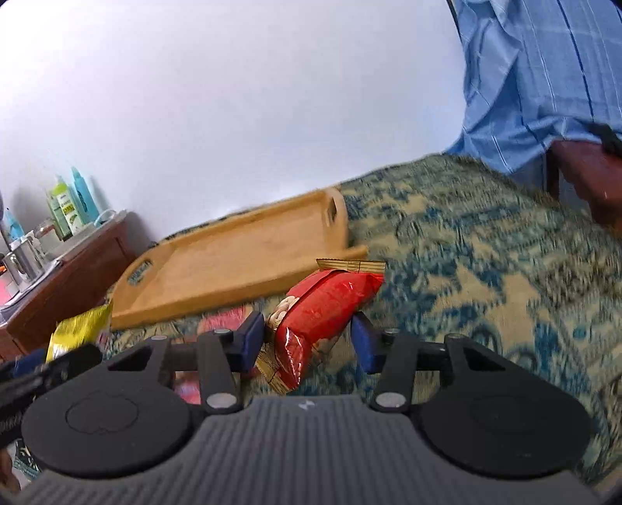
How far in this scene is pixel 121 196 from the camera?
73.2cm

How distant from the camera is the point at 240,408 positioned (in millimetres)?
55

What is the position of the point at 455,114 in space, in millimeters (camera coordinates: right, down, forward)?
(386, -349, 632)

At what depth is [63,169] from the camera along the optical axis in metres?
0.679

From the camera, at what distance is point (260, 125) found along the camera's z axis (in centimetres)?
65.7

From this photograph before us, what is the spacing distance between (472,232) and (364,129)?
46.4cm

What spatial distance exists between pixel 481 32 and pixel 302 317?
728mm

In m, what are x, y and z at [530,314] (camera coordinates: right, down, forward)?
(0.173, 0.052, 0.173)

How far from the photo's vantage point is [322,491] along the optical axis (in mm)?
33

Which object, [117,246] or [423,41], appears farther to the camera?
[117,246]

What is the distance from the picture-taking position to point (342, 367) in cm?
20.0

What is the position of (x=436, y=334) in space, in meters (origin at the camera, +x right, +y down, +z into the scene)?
(0.095, 0.064, 0.193)

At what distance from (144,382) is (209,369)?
0.061ft

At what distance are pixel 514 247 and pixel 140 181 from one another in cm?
85.5

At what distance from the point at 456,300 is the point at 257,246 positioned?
0.284 m

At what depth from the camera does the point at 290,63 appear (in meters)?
0.588

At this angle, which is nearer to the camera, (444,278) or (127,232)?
(444,278)

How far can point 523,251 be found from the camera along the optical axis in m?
0.234

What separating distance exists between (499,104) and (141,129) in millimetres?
918

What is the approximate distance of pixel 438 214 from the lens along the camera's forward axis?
0.345 meters

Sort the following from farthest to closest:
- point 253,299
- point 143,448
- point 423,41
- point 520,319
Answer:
point 423,41
point 253,299
point 520,319
point 143,448

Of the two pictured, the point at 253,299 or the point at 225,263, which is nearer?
the point at 253,299

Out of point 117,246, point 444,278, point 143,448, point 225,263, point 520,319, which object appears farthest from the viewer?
point 117,246
